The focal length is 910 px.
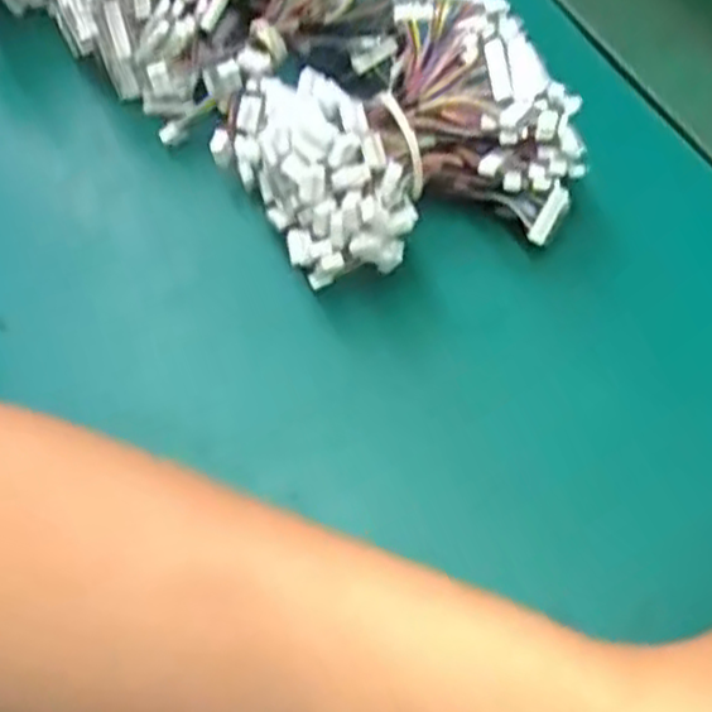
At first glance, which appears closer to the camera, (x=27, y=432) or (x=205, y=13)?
(x=27, y=432)

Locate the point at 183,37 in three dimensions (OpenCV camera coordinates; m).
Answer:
(-0.068, -0.125, 0.363)

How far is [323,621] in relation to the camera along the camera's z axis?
0.726 feet

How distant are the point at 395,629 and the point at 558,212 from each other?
0.184 meters

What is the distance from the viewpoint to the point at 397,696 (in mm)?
216

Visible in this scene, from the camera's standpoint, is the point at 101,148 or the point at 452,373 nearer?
the point at 452,373

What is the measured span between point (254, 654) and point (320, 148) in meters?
0.170

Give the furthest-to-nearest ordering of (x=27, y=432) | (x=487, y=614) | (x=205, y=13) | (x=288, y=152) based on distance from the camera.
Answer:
(x=205, y=13) → (x=288, y=152) → (x=27, y=432) → (x=487, y=614)

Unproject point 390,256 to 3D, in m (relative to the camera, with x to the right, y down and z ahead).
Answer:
(0.012, -0.035, 0.324)

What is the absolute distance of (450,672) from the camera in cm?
21.4

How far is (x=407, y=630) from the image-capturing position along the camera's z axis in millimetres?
219

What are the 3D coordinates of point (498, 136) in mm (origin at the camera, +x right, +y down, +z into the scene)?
(50, -77, 322)

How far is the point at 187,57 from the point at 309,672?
0.254 meters

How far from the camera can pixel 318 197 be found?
0.314 m

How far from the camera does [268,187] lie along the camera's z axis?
1.138ft

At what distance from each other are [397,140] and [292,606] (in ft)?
0.594

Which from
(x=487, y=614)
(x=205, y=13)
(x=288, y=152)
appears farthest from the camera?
(x=205, y=13)

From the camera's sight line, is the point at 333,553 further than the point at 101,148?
No

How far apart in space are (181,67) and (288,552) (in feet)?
0.733

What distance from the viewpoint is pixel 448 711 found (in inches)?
8.36

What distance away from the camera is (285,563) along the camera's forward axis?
22.8 cm

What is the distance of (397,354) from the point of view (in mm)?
342

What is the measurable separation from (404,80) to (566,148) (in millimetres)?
65
